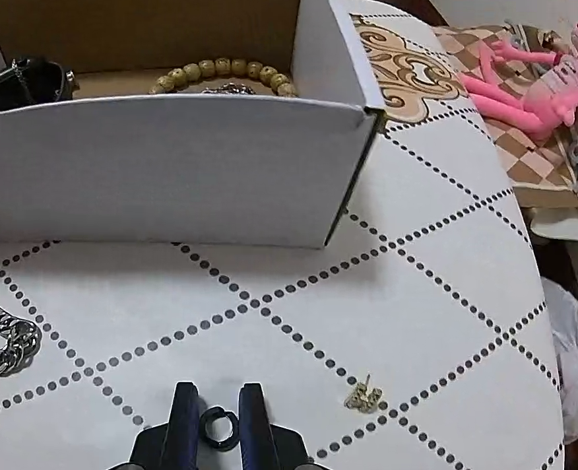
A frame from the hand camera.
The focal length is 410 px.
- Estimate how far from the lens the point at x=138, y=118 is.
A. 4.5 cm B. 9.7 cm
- B
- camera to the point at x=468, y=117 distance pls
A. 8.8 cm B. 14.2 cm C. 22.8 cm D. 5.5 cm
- C
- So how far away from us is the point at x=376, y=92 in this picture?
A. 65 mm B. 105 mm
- B
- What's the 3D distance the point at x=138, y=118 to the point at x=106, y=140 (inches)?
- 0.5 in.
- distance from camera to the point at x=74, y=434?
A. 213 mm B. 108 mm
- B
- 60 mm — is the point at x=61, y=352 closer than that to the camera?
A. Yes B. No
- B
